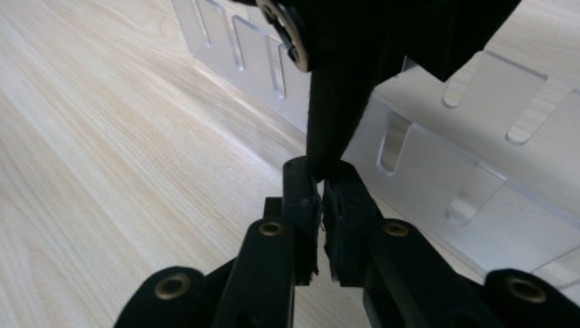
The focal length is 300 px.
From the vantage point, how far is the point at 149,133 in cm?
21.5

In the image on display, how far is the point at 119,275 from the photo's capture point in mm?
161

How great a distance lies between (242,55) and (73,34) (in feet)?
0.68

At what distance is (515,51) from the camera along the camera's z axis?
0.828ft

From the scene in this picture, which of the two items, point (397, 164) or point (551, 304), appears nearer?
point (551, 304)

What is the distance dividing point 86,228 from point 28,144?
0.09m

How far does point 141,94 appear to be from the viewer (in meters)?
0.24

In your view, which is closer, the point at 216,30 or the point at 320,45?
the point at 320,45

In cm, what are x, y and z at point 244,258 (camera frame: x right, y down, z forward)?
(-1.0, 2.0, 6.3)

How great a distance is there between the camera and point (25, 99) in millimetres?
237

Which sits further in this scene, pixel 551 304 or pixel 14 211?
pixel 14 211

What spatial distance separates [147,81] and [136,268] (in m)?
0.15

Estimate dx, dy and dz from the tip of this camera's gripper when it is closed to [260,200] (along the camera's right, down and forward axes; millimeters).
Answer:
(-27, 16, 72)

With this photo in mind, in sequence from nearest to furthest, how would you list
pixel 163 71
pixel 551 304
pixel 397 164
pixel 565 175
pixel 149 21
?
pixel 551 304, pixel 397 164, pixel 565 175, pixel 163 71, pixel 149 21

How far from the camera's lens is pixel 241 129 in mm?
215

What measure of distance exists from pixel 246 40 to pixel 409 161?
116 millimetres

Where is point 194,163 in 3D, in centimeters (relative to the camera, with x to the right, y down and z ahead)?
(-6.4, 0.0, 20.0)

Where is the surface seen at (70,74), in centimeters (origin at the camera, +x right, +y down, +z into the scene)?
(-18.7, -7.6, 25.2)

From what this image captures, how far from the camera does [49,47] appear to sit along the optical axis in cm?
27.3

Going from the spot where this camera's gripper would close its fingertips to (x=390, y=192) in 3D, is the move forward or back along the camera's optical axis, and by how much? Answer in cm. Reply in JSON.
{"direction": "forward", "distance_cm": 5.5}

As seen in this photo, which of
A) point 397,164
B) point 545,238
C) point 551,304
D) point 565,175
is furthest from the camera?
point 565,175

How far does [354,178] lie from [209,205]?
0.12m

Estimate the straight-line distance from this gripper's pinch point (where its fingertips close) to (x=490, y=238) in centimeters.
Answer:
7.5

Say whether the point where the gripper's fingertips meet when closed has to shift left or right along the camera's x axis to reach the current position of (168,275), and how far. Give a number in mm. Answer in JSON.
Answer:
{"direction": "left", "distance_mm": 33}

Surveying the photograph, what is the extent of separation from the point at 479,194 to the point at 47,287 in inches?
8.31

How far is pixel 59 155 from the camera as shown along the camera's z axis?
0.676ft

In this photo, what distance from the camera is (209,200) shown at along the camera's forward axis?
0.606 feet
